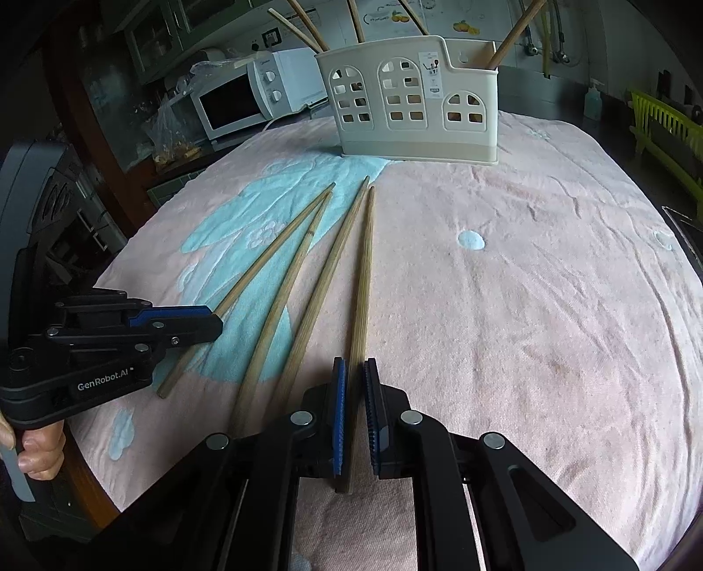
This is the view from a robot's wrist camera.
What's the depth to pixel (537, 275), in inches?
5.5 in
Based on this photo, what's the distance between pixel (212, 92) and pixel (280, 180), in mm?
835 mm
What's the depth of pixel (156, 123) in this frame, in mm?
812 mm
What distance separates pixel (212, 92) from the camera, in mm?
676 mm
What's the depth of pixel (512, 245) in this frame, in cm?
15.9 cm
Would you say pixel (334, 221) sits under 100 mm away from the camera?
No
